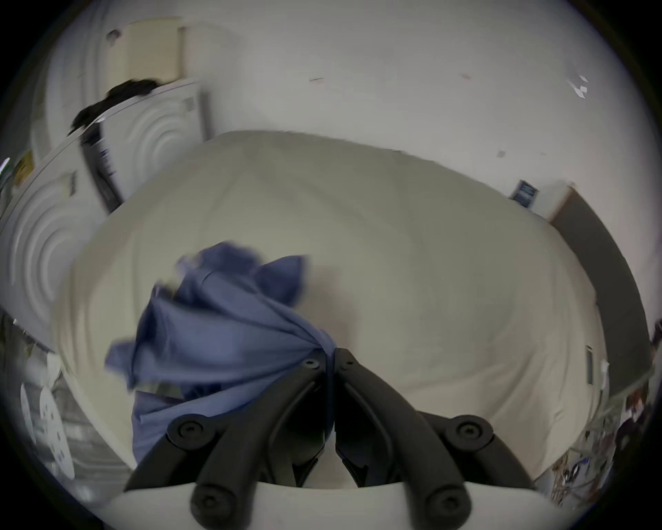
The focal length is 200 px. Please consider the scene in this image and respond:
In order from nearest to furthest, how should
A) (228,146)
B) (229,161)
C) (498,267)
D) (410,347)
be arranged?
1. (410,347)
2. (498,267)
3. (229,161)
4. (228,146)

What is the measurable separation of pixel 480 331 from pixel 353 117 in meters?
0.916

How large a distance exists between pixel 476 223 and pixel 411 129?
523 millimetres

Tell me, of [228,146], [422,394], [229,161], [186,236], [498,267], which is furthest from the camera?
[228,146]

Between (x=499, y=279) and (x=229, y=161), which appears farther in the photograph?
(x=229, y=161)

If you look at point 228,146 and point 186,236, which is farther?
point 228,146

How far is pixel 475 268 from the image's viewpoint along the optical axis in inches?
14.88

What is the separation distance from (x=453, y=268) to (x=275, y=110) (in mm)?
978

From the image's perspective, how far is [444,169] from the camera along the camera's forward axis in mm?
734

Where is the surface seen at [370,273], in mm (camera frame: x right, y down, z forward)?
(66, 13, 324)

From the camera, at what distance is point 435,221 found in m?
0.473

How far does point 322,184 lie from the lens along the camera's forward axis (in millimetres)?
496

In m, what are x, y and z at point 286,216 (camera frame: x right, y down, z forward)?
(-0.093, -0.102, 0.387)

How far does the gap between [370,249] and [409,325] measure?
0.156 metres

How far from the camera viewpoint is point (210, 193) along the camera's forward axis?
0.417 meters

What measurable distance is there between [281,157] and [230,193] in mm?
278

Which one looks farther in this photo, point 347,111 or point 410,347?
point 347,111

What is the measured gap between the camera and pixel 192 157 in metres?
0.575

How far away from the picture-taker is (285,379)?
0.249 feet

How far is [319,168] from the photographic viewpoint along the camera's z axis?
568mm

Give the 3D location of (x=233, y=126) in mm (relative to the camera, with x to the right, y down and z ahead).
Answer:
(-512, -732, 773)

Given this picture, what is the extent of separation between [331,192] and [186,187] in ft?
1.363

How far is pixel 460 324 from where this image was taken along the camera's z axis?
283mm
